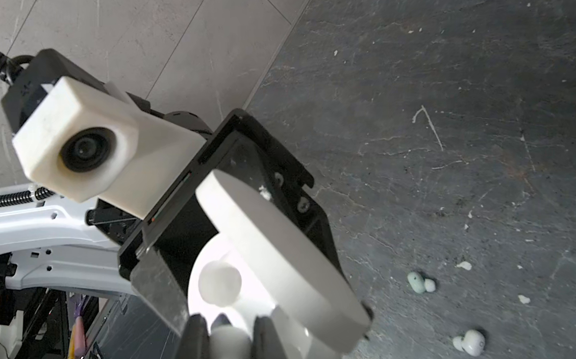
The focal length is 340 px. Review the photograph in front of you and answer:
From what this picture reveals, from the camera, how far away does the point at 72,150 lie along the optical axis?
107 mm

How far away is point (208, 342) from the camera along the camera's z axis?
0.087 meters

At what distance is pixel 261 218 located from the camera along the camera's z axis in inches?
3.56

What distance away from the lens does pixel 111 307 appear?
2.643 ft

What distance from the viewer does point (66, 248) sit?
38.2 cm

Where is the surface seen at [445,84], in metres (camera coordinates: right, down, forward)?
(0.203, -0.121, 0.485)

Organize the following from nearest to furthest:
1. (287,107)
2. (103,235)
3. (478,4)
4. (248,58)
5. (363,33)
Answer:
(103,235), (478,4), (363,33), (287,107), (248,58)

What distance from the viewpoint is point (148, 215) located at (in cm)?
17.0

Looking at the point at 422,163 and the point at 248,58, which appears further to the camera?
the point at 248,58

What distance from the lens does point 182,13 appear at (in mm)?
647

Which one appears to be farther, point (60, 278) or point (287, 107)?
point (287, 107)

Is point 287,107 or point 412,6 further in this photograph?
point 287,107

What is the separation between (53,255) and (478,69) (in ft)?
1.847

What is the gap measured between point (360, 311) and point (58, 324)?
124.0cm

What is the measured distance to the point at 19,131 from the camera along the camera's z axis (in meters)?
0.103

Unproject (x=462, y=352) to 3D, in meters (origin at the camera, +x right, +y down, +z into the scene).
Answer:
(0.164, 0.155, 0.392)

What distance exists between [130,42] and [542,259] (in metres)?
0.671

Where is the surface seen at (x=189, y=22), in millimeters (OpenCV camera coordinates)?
(-208, -307, 662)

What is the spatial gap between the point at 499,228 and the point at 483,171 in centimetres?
6.1

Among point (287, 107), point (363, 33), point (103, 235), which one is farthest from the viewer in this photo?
point (287, 107)

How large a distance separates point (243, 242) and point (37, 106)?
87 millimetres

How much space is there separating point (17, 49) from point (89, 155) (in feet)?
1.928

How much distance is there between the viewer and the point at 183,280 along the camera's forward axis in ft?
0.482
